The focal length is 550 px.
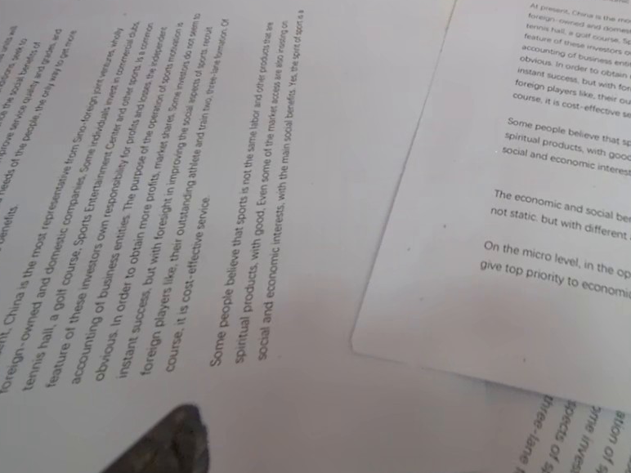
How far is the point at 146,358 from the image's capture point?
7.42 inches

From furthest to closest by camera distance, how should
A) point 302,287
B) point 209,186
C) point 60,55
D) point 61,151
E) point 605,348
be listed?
1. point 60,55
2. point 61,151
3. point 209,186
4. point 302,287
5. point 605,348

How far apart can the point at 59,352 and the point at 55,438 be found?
2.3 centimetres

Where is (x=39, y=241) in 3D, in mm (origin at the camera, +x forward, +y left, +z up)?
(218, 86, 1)

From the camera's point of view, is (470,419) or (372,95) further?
(372,95)

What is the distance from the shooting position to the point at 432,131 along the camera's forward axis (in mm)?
202

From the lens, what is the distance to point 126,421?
0.595 feet

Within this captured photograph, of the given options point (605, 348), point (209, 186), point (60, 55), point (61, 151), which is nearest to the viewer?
point (605, 348)

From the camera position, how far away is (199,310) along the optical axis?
0.629 feet

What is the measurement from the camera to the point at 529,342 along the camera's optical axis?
0.524ft

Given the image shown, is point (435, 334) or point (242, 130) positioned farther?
point (242, 130)

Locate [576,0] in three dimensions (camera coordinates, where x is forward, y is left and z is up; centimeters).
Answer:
(21.8, -11.6, 9.9)

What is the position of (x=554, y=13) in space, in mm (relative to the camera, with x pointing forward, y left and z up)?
(217, -104, 92)

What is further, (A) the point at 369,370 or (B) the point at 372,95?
(B) the point at 372,95

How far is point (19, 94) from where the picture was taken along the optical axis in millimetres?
256

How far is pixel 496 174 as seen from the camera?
187 mm

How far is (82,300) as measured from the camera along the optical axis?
0.20m

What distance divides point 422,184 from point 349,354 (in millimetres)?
58

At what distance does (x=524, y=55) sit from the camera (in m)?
0.21

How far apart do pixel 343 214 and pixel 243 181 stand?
0.130 feet

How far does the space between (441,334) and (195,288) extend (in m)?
0.08

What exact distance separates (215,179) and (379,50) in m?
0.08

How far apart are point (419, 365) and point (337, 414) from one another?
25 millimetres
